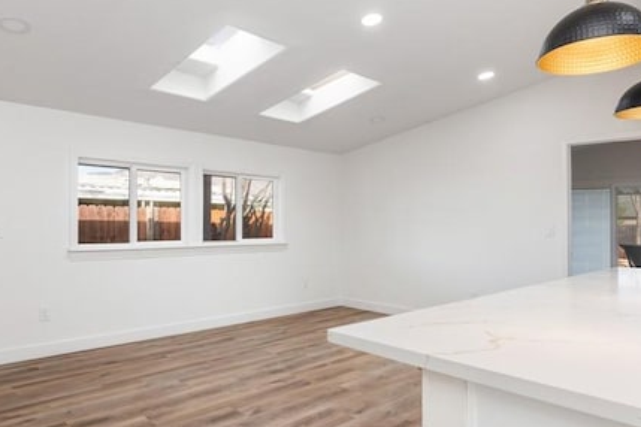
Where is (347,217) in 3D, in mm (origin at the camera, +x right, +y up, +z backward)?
(401, -58, -6962)

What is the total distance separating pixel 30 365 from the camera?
3827 millimetres

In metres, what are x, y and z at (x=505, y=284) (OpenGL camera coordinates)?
(2.15, -0.83, -5.35)

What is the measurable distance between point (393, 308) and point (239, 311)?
2129 millimetres

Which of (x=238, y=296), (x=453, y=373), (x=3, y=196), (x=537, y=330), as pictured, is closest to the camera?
(x=453, y=373)

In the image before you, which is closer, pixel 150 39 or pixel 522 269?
pixel 150 39

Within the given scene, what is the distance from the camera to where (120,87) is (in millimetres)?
3913

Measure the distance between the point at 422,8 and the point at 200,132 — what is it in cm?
292

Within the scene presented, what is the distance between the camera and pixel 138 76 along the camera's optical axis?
3772 mm

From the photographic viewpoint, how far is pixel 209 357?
13.6ft

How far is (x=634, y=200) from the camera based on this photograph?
7.61 m

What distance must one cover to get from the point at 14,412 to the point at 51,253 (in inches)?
64.3

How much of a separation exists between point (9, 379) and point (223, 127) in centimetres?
318

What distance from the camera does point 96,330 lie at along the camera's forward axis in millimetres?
4389

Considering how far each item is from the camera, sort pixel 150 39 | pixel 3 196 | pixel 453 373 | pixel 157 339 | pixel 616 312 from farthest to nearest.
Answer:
pixel 157 339 > pixel 3 196 > pixel 150 39 > pixel 616 312 > pixel 453 373

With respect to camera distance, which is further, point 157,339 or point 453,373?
point 157,339

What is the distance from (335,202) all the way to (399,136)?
141cm

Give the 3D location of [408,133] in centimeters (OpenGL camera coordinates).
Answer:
(119, 109, -618)

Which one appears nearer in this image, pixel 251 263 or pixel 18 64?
pixel 18 64

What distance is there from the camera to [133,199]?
189 inches

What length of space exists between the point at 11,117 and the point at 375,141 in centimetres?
439

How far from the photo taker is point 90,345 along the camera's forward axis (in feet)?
14.2

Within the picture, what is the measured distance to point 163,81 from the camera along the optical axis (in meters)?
4.19
